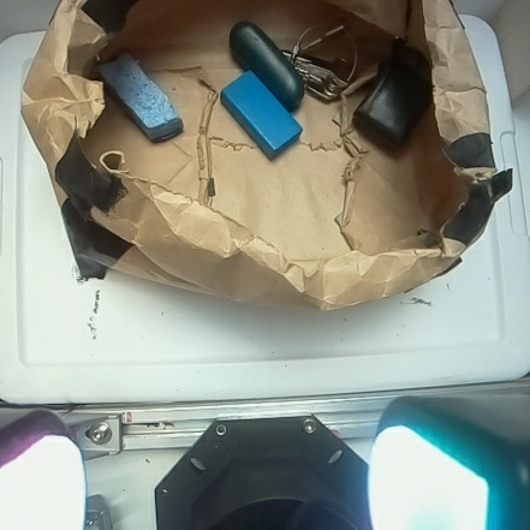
Question: Could you work out the distance between the dark teal oval case seen at (266, 47) and the white lid seen at (258, 341)? Reply in plain English.
Answer: My estimate is 8.4 inches.

Question: From where this photo was taken, how far away is the blue sponge? Reply in plain English.
Answer: 10.9 inches.

Question: real length of the blue sponge? Reply in plain English.
Answer: 2.7 inches.

